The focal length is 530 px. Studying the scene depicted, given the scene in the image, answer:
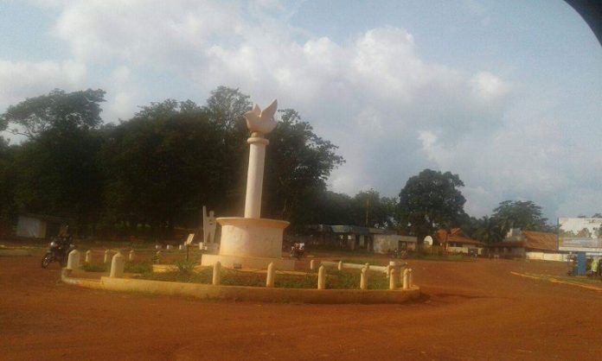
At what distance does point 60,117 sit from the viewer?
48.7 meters

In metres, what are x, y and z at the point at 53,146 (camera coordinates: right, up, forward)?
(-22.09, 3.05, 47.66)

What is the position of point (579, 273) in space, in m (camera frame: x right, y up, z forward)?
(18.22, -6.09, 35.03)

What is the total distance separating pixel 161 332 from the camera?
814 centimetres

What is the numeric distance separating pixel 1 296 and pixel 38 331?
4.43 meters

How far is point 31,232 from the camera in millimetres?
47219

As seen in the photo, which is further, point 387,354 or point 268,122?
point 268,122

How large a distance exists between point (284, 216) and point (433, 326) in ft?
122

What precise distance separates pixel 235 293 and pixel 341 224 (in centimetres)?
6762

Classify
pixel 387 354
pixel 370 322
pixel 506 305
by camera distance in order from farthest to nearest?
pixel 506 305, pixel 370 322, pixel 387 354

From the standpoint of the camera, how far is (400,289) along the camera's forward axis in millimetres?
15180

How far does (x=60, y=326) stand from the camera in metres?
8.32

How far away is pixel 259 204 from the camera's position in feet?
59.5

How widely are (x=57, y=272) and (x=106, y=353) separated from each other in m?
12.7

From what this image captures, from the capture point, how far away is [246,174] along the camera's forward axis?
148 feet

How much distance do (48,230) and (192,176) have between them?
574 inches

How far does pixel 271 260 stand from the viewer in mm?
16312

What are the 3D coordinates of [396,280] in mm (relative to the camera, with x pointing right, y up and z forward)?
(3042, -3179, 17016)

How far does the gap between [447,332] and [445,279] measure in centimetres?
1701

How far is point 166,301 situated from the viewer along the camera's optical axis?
11781mm

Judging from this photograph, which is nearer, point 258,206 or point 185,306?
point 185,306

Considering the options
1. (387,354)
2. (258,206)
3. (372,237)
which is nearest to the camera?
(387,354)

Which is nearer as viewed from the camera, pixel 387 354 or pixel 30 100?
pixel 387 354
